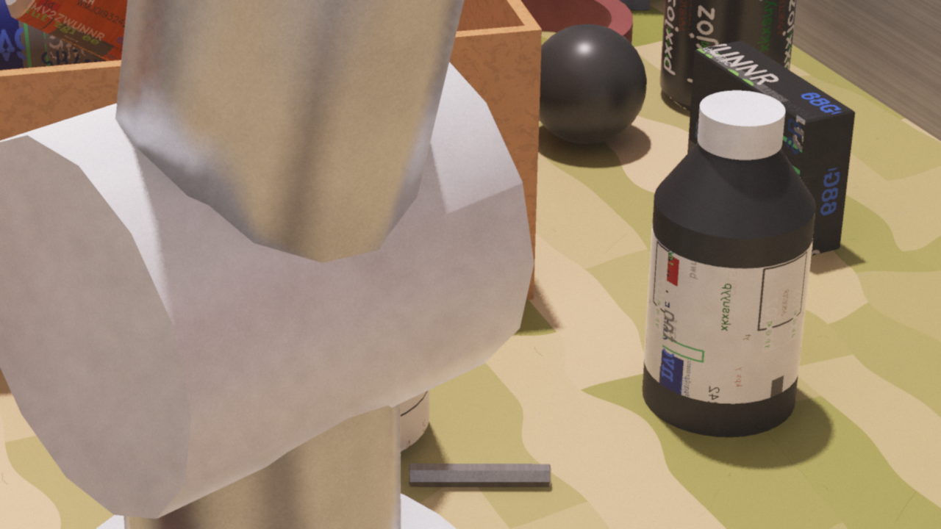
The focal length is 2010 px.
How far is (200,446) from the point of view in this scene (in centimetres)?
49.0

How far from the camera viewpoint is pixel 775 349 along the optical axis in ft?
2.392

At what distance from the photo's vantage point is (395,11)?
45.5 centimetres

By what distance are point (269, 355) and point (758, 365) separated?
282 millimetres

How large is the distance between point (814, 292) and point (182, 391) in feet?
1.368

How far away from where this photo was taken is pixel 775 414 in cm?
74.6

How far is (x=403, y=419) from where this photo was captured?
71.6 cm

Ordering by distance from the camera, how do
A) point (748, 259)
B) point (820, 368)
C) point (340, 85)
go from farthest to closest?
1. point (820, 368)
2. point (748, 259)
3. point (340, 85)

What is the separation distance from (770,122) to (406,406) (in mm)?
163

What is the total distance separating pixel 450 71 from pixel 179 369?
4.75 inches

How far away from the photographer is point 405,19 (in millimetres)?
459

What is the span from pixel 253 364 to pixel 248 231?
0.033 m

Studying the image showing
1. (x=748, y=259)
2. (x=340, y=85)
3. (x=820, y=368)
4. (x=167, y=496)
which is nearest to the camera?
(x=340, y=85)

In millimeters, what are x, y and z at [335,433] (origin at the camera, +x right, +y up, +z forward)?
(-36, -45, 538)

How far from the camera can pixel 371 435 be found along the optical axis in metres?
0.551

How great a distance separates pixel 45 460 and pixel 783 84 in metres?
0.351

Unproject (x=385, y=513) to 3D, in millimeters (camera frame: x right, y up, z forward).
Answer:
(-24, -71, 570)

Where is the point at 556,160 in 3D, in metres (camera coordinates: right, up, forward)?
(0.040, 0.049, 0.945)

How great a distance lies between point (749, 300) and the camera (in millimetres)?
714

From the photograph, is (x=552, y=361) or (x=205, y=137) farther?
(x=552, y=361)

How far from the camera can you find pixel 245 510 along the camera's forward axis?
54.1cm

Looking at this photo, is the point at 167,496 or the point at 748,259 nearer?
the point at 167,496
